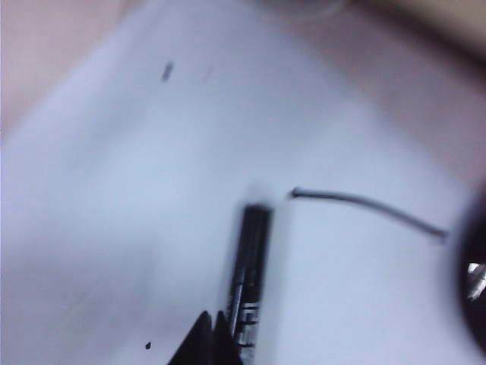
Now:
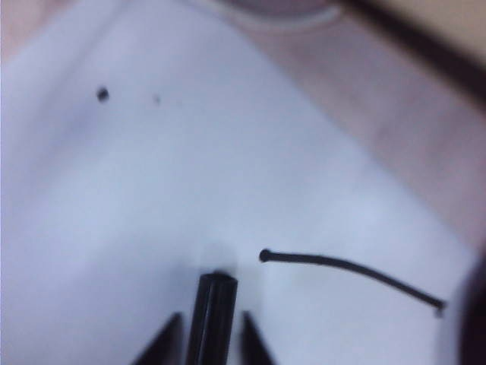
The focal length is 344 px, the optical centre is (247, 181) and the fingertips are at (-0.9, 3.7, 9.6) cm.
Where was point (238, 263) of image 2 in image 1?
[274, 197]
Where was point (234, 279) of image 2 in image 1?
[271, 206]
